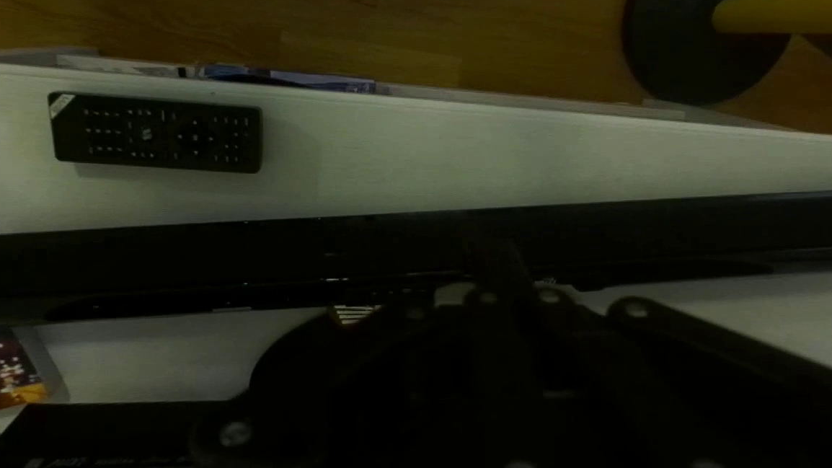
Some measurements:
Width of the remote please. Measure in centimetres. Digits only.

5.5

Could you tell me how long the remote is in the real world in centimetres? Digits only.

16.5

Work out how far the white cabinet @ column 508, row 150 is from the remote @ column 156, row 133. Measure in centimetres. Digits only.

30.1

